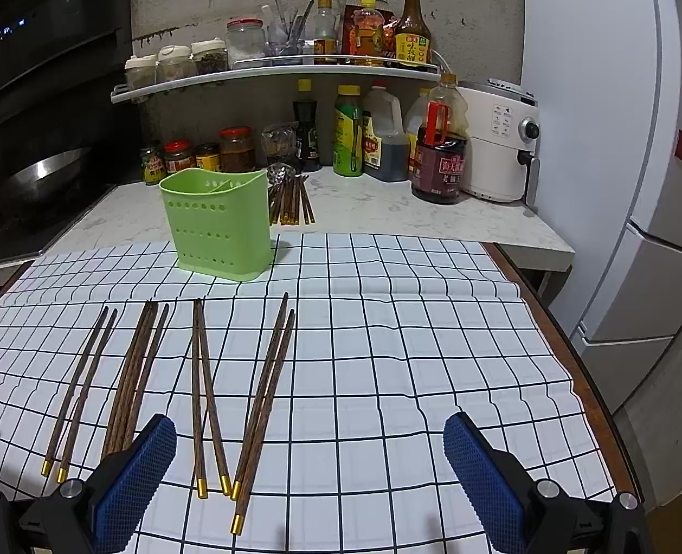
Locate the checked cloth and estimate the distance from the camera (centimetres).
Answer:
column 414, row 361, 33.6 centimetres
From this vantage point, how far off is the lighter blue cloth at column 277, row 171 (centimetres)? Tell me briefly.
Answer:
I can't find the lighter blue cloth in this picture.
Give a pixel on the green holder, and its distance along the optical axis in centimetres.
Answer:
column 219, row 226, 40.2 centimetres
